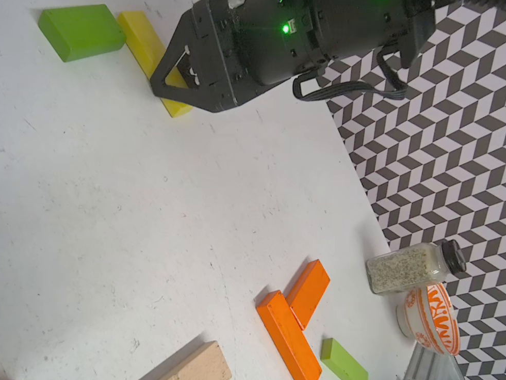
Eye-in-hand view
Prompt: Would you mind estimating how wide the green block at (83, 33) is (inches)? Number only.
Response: 1.4

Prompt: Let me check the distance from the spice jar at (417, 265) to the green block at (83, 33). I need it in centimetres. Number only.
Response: 45.3

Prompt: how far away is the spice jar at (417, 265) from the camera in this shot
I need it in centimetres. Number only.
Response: 45.7

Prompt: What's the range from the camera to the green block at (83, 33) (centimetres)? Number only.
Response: 26.0

